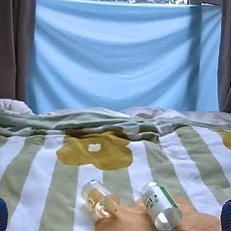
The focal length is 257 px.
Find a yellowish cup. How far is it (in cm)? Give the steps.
Location: (99, 199)
Endpoints: (90, 210), (107, 190)
Apparent size = √((107 − 90)² + (210 − 190)²) = 26 px
Physical size ≈ 6.2 cm
Distance = focal length × physical size / apparent size = 257 × 6.2 / 26 = 61.3 cm
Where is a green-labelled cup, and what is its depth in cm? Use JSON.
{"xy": [161, 207], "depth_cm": 54.3}
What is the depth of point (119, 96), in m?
1.360
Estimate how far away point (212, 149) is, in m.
0.855
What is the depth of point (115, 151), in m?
0.866
